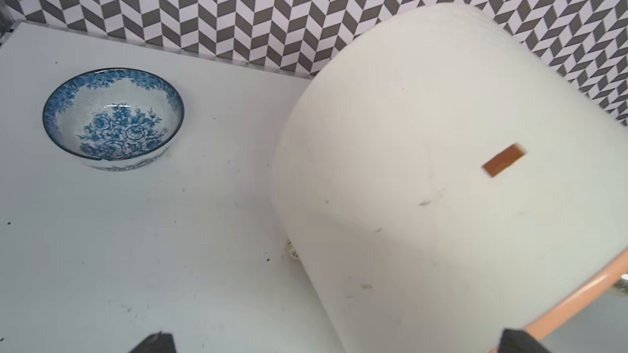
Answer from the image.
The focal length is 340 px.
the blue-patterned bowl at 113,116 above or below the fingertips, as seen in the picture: above
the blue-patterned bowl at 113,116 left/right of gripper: left
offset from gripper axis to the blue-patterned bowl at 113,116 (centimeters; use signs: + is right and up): (-23.1, -5.9)
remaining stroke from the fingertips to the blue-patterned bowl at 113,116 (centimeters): 29.4
